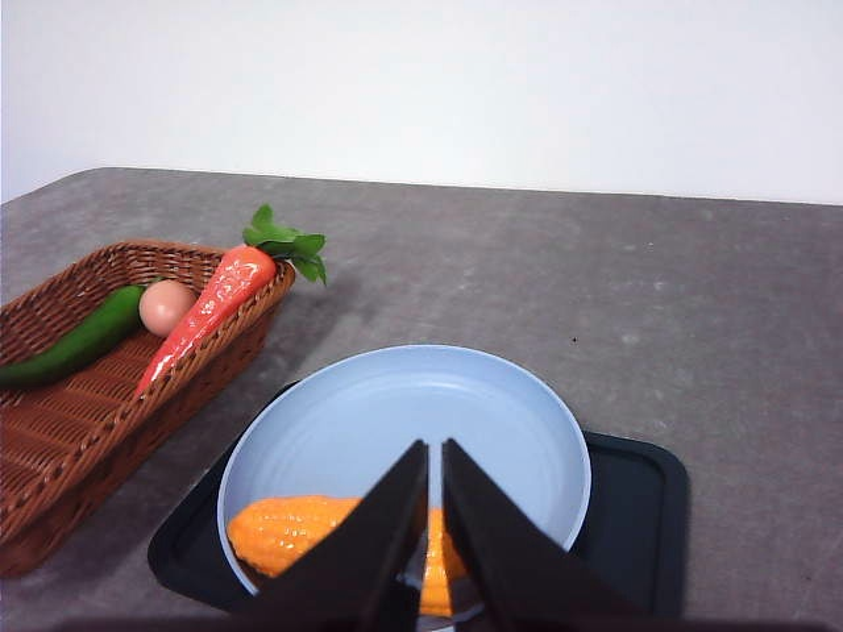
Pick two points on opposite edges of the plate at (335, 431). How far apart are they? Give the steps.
Physical size ~ 19.7 cm
Edge pixels: (220, 484), (581, 433)
Size in the image = sqrt((581 - 220)**2 + (484 - 433)**2) = 365 px
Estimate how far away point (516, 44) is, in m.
0.613
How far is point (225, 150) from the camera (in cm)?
82.3
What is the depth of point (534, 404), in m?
0.361
